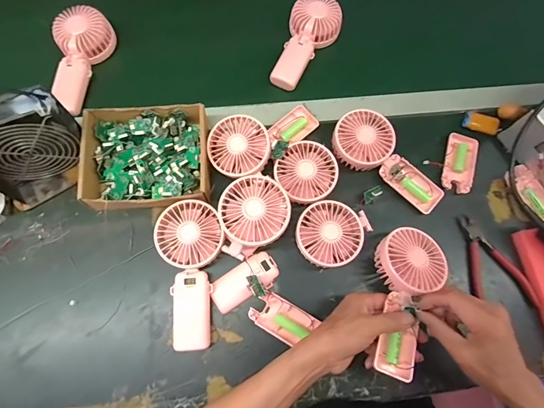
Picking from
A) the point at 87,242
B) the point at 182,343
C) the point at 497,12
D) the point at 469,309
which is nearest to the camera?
the point at 469,309

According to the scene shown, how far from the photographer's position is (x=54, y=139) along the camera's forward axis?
0.42 meters

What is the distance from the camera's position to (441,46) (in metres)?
1.12

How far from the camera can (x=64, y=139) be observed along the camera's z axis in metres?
0.43

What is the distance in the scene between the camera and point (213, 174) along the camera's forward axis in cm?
48.2

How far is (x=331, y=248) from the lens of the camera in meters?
0.43

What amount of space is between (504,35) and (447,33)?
0.20 metres

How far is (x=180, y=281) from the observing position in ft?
1.38

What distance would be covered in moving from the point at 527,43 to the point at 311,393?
3.268ft

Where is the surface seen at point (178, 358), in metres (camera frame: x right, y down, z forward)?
(-0.119, 0.196, 0.424)

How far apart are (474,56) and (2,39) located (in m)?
1.21

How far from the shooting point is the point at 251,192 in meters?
0.42

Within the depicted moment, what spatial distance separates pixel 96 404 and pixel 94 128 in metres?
0.36

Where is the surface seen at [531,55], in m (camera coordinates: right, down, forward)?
(0.680, -0.389, 0.871)

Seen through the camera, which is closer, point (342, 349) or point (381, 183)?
point (342, 349)

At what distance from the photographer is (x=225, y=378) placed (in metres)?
0.42

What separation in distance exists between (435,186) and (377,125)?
0.12m

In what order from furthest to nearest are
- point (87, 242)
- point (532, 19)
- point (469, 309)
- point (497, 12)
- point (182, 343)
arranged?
point (497, 12) → point (532, 19) → point (87, 242) → point (182, 343) → point (469, 309)

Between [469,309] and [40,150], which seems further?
[40,150]

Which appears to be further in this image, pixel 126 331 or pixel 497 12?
pixel 497 12

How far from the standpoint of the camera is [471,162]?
1.675ft

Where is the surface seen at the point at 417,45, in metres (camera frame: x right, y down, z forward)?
(0.515, -0.559, 1.176)

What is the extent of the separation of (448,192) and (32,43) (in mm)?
728
